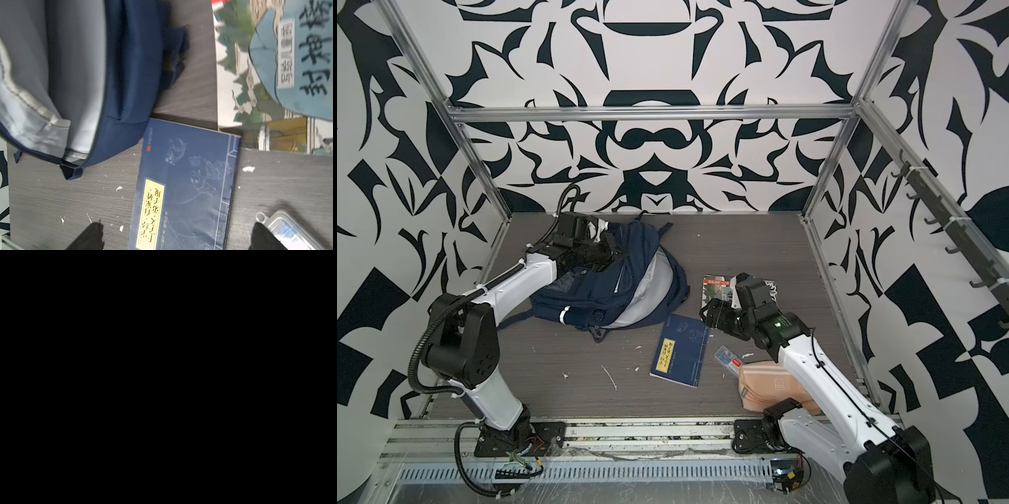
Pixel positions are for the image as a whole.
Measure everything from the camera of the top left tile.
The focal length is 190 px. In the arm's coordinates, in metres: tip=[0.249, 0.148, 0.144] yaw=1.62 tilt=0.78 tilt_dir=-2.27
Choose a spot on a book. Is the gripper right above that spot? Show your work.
Book: at (188, 187)
Going straight down, the gripper lands at: (247, 176)
Gap right in the image: about -0.070 m
Gap up in the image: about -0.021 m
Image right, in the arm's axes = (cos(yaw), sin(yaw)) = (cos(1.62), sin(1.62)) = (-0.049, 0.999)
Image up, in the arm's axes = (-sin(yaw), cos(yaw)) = (-0.999, -0.049)
Move = gap right * image right + gap up * image up = -0.070 * (-0.049, 0.999) + (-0.021) * (-0.999, -0.049) = (0.024, -0.069) m
Target = tip + move = (0.249, 0.148) + (0.024, -0.069) = (0.273, 0.079) m
Length of the move = sqrt(0.024^2 + (-0.069)^2) = 0.073 m
Lined up (within 0.02 m)? 0.073 >= 0.02, so no
